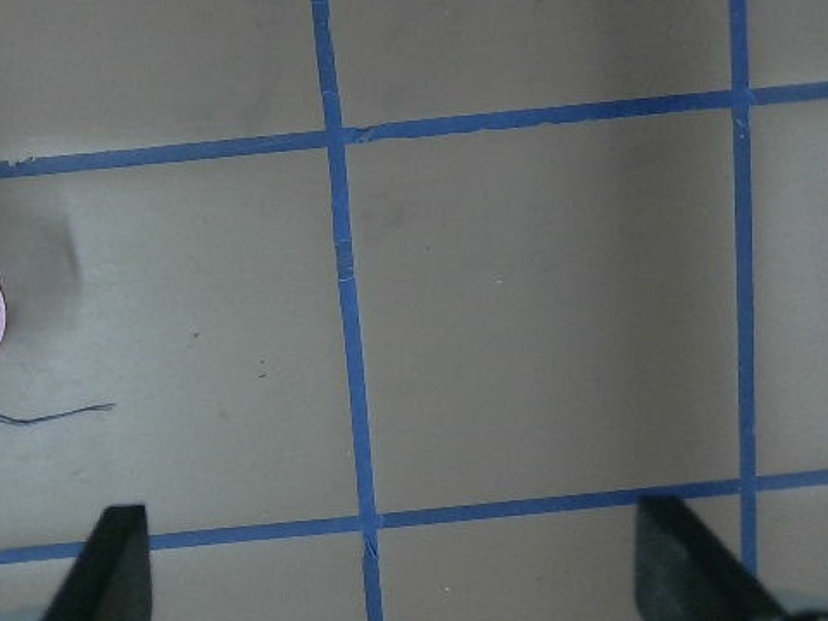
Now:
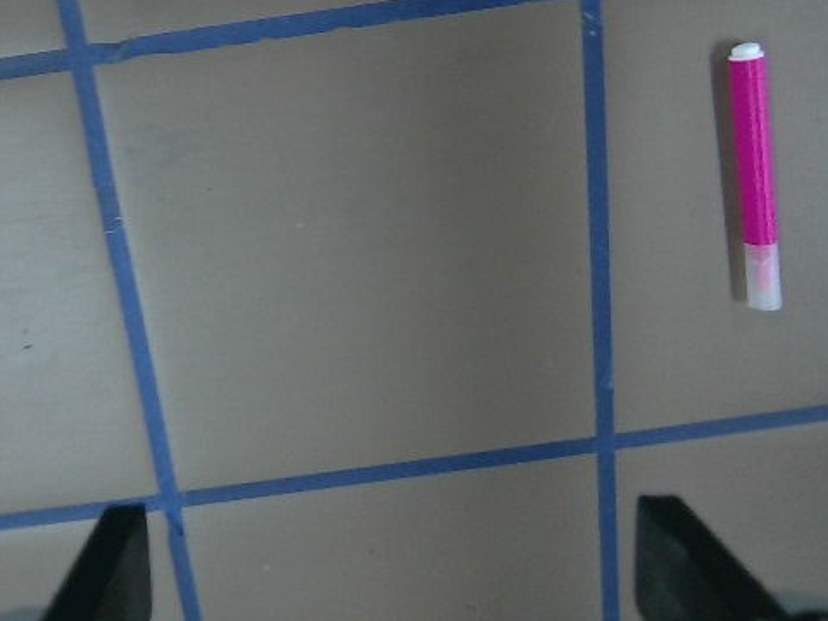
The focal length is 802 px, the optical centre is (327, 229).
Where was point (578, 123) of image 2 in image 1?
[730, 206]
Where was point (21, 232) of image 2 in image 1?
[270, 277]
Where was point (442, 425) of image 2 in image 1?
[607, 462]
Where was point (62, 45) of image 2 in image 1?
[322, 127]
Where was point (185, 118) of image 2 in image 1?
[413, 189]
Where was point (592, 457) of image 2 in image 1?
[736, 498]
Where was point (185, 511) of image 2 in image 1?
[380, 532]
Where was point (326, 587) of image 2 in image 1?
[496, 612]
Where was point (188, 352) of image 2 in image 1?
[396, 387]
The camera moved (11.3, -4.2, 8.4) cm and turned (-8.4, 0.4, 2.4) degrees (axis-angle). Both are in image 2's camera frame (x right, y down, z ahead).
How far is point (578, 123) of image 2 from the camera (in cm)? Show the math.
Match in image 1: (730, 206)
Lens distortion: small
Corrected for the turn = (730, 206) rotated by (8.4, -0.4, -2.4) degrees = (726, 70)
Shift in x = 726 - 578 = 148 px
Pixels from centre = 726 - 327 = 399 px
Depth = (focal length × move right - pixels from centre × move ahead) / shift = (802 × 11.3 - 399 × 8.4) / 148 = (9062.6 - 3351.6) / 148 = 5711 / 148 = 38.6 cm
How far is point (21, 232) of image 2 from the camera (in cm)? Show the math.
Match in image 1: (270, 277)
Lens distortion: small
Corrected for the turn = (270, 277) rotated by (8.4, -0.4, -2.4) degrees = (264, 162)
Shift in x = 264 - 21 = 243 px
Pixels from centre = 264 - 327 = -63 px
Depth = (focal length × move right - pixels from centre × move ahead) / shift = (802 × 11.3 - (-63) × 8.4) / 243 = (9062.6 - (-529.2)) / 243 = 9591.8 / 243 = 39.5 cm
